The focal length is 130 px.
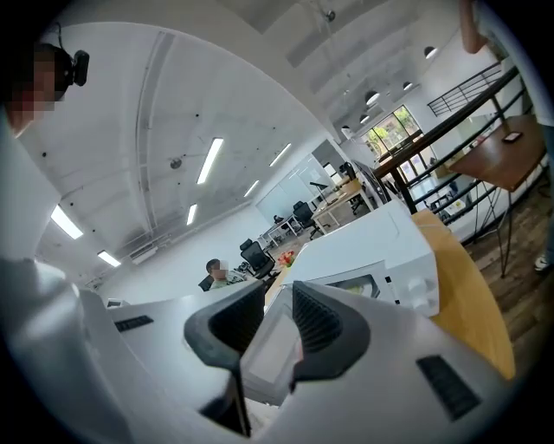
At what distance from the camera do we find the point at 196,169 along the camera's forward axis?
3.10 metres

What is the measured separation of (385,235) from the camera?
28.0 centimetres

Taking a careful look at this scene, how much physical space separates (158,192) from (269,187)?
404.1cm

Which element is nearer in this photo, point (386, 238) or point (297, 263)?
point (386, 238)

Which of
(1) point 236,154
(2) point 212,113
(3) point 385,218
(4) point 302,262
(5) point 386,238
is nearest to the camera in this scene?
(5) point 386,238

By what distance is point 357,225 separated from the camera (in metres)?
0.43

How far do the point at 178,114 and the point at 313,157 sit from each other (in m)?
4.45

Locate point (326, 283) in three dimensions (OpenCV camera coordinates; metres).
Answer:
(0.137, 0.178, 0.337)

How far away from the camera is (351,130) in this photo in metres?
0.85

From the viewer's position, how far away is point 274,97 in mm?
2434

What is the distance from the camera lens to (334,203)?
2.02m

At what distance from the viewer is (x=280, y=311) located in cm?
37.7

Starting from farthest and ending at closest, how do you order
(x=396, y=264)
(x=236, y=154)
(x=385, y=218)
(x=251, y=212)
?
(x=251, y=212), (x=236, y=154), (x=385, y=218), (x=396, y=264)

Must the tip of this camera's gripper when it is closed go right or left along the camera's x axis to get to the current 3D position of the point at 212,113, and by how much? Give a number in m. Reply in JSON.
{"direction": "left", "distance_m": 1.272}

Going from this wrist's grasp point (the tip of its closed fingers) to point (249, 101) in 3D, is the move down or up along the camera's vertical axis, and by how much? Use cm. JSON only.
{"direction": "up", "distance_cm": 260.4}

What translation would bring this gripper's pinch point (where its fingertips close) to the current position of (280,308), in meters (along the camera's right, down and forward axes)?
(0.014, 0.234, 0.275)

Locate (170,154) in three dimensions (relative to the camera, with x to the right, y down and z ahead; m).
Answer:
(-2.253, -1.373, 2.143)

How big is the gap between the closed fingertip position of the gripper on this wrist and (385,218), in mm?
405

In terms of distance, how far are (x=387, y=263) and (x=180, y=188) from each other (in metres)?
4.42

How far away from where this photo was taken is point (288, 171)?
513.3 cm

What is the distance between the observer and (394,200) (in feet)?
1.20

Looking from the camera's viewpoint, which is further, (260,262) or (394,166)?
(260,262)

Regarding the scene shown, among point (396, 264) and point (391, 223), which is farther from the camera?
point (391, 223)

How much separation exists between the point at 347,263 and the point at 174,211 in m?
5.26

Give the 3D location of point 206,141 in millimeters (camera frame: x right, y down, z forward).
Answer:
(-1645, -1799, 2542)

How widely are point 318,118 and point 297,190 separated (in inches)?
129.48

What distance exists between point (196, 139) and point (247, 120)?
1.28 m
